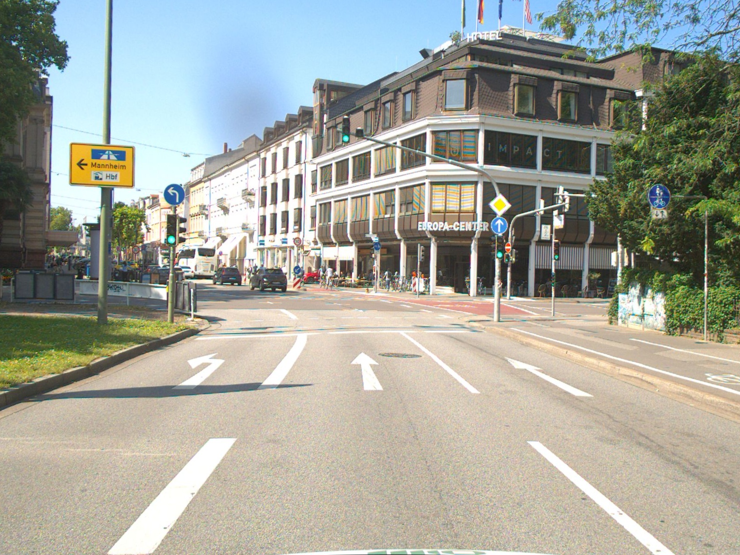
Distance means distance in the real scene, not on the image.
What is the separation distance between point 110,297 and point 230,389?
19258mm

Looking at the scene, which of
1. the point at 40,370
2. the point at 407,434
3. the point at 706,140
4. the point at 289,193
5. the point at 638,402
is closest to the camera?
the point at 407,434

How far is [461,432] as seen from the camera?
741 cm

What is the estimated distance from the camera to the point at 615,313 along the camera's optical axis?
25.5 metres

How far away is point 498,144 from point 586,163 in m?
7.47

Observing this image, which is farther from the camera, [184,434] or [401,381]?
[401,381]

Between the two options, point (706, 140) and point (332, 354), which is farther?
point (706, 140)

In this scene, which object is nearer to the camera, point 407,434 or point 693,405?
point 407,434

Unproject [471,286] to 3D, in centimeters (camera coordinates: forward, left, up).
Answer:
(4975, -676, -56)

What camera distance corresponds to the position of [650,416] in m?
8.72

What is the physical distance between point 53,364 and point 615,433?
8174mm

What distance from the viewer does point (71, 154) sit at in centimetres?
1837

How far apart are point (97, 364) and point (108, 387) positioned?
2.11 m

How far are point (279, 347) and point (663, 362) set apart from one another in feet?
25.5

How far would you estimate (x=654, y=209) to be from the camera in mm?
18549

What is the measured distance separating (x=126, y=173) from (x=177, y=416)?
1201 centimetres

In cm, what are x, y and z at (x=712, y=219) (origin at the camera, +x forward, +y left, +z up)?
(1932, -897, 144)

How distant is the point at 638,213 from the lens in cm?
2125

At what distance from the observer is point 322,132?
7214 cm

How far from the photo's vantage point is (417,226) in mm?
51554

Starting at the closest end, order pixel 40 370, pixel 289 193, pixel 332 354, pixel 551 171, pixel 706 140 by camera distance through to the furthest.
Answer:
pixel 40 370 → pixel 332 354 → pixel 706 140 → pixel 551 171 → pixel 289 193

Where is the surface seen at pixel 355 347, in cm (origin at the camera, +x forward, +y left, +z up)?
(1631, 32, -144)

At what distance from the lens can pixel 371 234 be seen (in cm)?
5335
